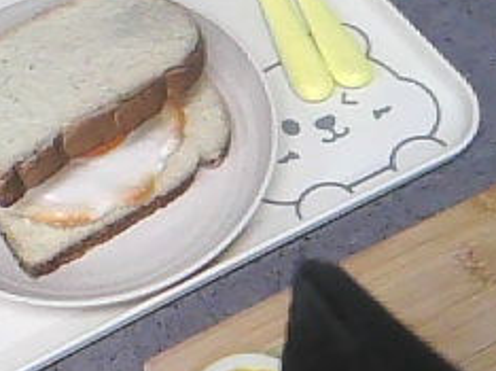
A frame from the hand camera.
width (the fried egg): 3.1 cm.
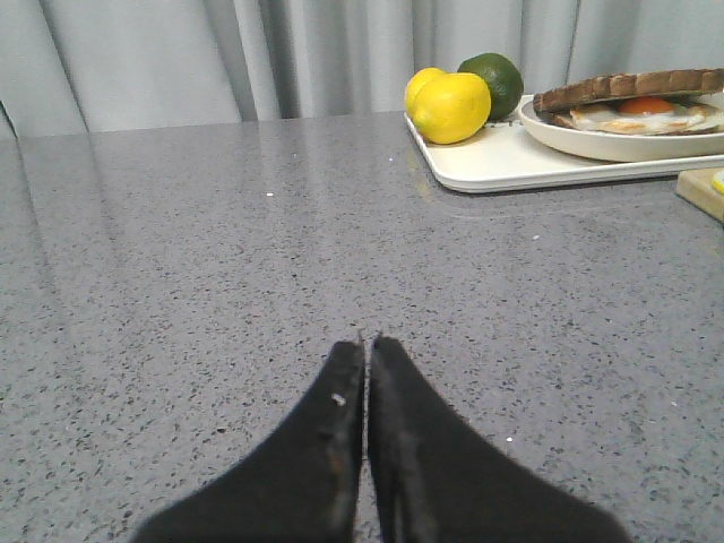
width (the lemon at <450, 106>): 7.4 cm.
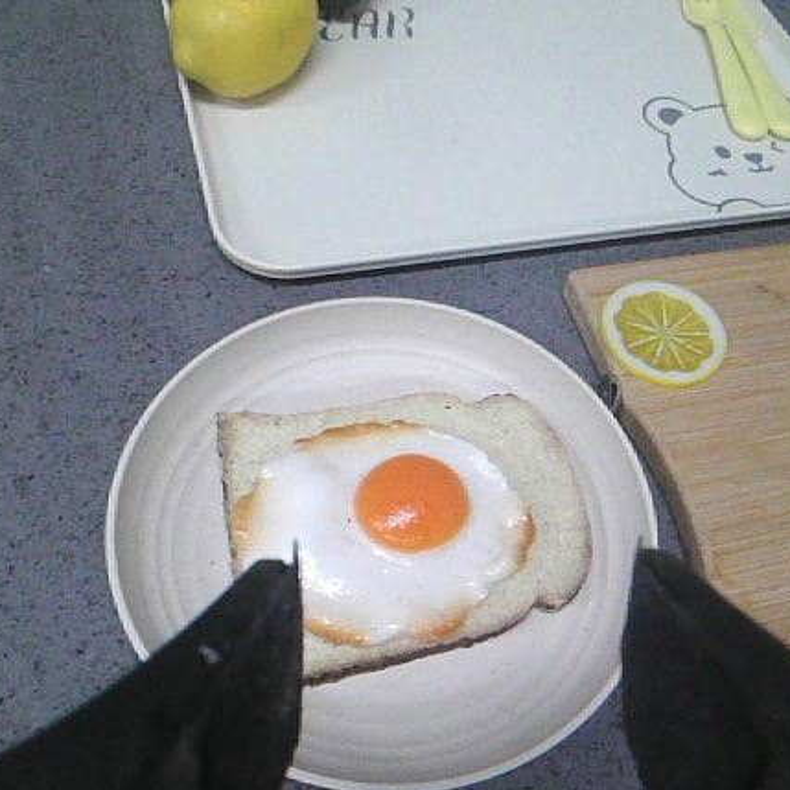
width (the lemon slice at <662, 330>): 5.9 cm.
